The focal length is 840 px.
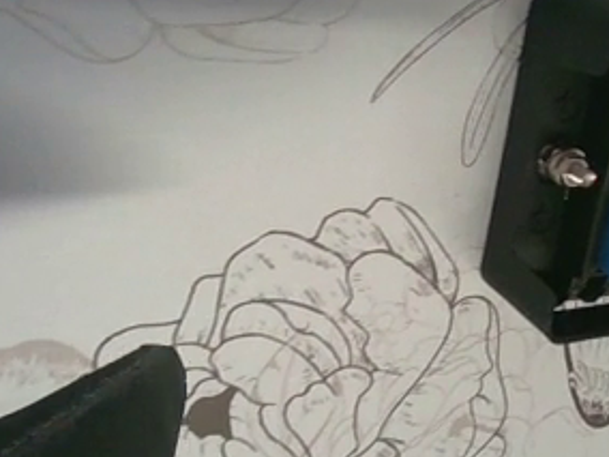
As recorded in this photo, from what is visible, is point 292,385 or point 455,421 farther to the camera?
point 455,421

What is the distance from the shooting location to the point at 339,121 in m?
0.199

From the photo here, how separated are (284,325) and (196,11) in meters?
0.081

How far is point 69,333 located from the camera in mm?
197

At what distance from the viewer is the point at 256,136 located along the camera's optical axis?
0.633 feet

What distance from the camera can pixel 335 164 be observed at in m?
0.203

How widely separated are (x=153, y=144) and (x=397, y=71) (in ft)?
0.192

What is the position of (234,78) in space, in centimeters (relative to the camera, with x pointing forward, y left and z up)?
(18.6, 1.4, 3.2)

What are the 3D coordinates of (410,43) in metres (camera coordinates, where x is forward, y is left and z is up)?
(0.197, -0.025, 0.043)

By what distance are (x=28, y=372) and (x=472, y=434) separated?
0.134 meters

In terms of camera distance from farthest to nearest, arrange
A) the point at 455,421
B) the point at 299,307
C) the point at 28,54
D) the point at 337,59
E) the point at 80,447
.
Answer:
1. the point at 455,421
2. the point at 299,307
3. the point at 337,59
4. the point at 28,54
5. the point at 80,447

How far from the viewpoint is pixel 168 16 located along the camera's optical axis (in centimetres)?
17.6

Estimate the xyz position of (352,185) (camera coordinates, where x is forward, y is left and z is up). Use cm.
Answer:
(20.7, -1.2, 1.0)

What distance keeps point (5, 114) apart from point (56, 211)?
2.2cm

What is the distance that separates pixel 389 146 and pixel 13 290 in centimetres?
9.0

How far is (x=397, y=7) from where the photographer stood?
192 mm

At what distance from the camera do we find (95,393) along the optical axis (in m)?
0.122

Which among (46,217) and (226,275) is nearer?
(46,217)

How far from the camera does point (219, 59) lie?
18.3 cm

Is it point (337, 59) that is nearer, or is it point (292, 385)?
point (337, 59)

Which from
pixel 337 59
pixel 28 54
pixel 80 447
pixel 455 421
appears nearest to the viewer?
pixel 80 447

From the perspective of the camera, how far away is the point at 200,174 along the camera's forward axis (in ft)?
0.631

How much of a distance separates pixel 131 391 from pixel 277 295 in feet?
0.278
